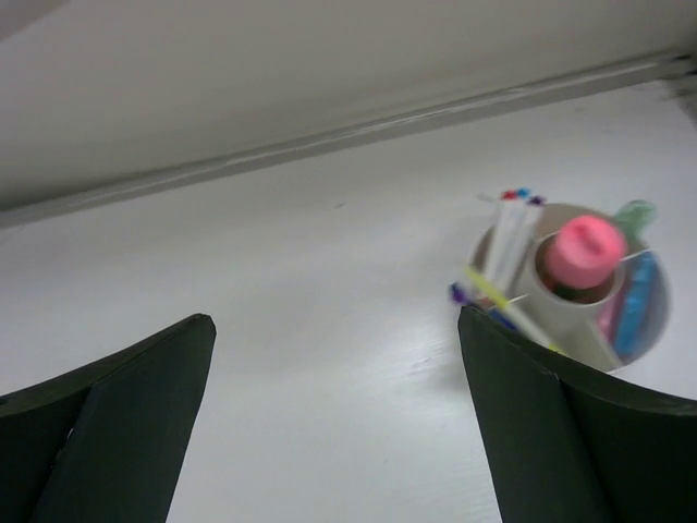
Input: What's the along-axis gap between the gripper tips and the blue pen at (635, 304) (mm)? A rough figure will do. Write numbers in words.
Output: ninety-nine millimetres
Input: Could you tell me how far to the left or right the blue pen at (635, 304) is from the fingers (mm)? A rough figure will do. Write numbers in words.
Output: two hundred eighteen millimetres to the right
